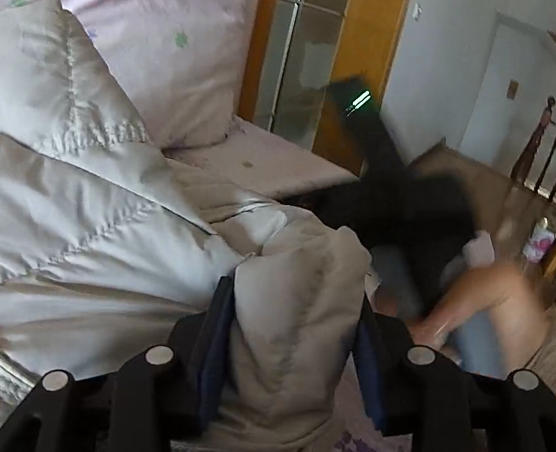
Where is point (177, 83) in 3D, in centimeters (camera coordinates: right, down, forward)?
(-13.9, -19.2, 44.3)

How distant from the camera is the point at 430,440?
5.2 centimetres

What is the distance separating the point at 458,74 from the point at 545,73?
1793 mm

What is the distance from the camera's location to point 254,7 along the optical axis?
682 millimetres

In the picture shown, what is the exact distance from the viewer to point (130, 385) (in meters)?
0.065

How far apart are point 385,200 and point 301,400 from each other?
0.106m

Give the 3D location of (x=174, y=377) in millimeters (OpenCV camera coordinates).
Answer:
(-23, 34, 73)

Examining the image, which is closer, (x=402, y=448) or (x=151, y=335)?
(x=151, y=335)

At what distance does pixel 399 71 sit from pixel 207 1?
4.487 ft

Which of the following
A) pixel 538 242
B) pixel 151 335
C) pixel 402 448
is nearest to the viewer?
pixel 151 335

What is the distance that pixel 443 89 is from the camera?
232.0cm

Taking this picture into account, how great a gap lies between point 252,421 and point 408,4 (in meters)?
1.713

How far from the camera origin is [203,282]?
114 mm

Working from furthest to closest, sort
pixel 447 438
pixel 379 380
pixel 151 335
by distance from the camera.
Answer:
1. pixel 151 335
2. pixel 379 380
3. pixel 447 438

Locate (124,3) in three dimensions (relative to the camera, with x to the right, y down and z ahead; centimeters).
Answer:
(-19.4, -27.0, 34.7)

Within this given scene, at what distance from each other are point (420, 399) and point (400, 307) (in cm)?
11.8

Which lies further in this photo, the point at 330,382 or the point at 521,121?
the point at 521,121

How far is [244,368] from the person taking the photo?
9.0 cm

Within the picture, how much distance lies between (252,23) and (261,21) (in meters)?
0.021

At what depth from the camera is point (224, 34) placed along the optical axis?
0.482 meters

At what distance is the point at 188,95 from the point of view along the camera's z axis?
47.1 cm

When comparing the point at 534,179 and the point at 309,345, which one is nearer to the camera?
the point at 309,345

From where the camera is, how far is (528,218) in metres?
2.584
